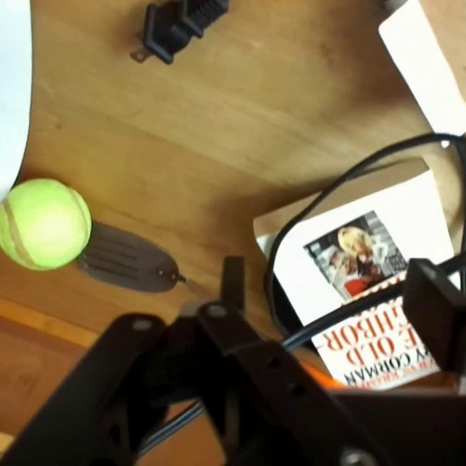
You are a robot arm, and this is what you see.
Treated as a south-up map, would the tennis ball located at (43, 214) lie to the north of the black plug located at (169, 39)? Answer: yes
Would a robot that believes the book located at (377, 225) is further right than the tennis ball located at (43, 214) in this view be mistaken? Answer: no
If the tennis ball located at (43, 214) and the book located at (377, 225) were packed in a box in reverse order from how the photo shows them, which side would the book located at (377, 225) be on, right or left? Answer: left
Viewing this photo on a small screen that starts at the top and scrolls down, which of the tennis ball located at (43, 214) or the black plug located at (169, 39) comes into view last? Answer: the tennis ball
